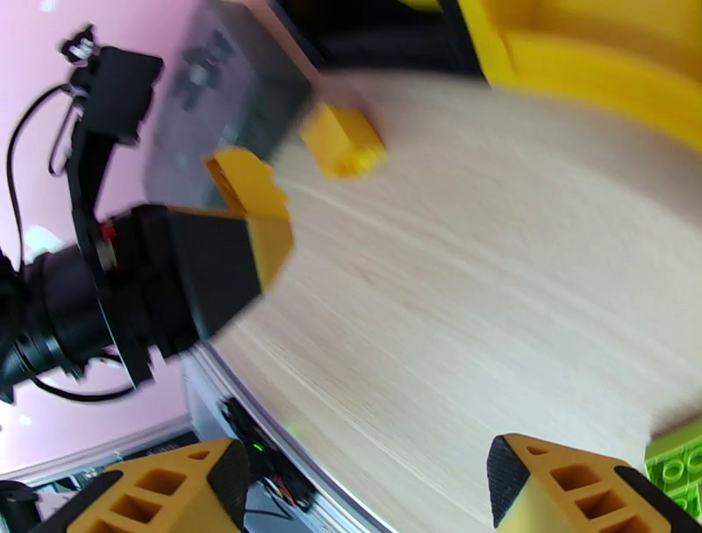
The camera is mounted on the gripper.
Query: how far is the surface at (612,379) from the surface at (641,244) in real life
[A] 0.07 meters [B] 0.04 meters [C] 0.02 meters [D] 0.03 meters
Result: [A] 0.07 meters
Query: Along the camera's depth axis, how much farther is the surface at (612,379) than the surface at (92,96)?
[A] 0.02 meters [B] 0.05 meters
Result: [B] 0.05 meters
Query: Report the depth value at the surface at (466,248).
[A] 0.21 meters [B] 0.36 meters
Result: [A] 0.21 meters
